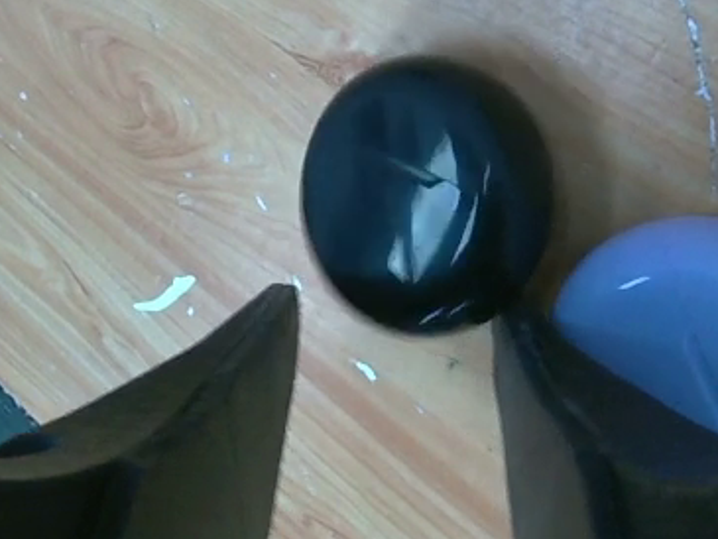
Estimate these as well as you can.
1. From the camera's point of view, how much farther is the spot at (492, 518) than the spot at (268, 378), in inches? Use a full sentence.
The front-to-back separation from the spot at (268, 378) back to the spot at (492, 518) is 2.0 inches.
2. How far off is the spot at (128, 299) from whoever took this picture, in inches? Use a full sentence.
The spot at (128, 299) lies at roughly 9.3 inches from the camera.
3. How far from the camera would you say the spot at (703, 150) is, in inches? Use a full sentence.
The image puts the spot at (703, 150) at a depth of 4.5 inches.
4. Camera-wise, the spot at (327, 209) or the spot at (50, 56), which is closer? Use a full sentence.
Comparing the spot at (327, 209) and the spot at (50, 56), the smaller distance from the camera belongs to the spot at (327, 209).
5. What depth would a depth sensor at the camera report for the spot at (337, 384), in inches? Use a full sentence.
The camera is separated from the spot at (337, 384) by 7.5 inches.
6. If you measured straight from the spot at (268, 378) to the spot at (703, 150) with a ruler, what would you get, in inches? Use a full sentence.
The distance separating the spot at (268, 378) and the spot at (703, 150) is roughly 3.0 inches.
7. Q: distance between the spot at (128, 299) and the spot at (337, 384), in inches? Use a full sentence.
Taking depth into account, the spot at (128, 299) and the spot at (337, 384) are 3.1 inches apart.
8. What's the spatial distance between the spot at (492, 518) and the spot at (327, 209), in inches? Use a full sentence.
The 3D distance between the spot at (492, 518) and the spot at (327, 209) comes to 3.4 inches.
